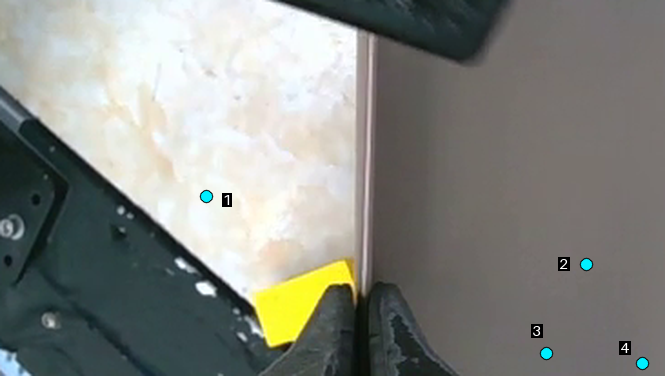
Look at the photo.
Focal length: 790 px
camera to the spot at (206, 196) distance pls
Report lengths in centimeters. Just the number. 38.5
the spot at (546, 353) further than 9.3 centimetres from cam Yes
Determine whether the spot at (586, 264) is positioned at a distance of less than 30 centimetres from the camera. Yes
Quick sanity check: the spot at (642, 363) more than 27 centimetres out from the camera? No
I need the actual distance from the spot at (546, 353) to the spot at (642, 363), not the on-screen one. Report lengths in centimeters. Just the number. 2.1
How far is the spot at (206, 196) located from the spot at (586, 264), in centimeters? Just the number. 25.5
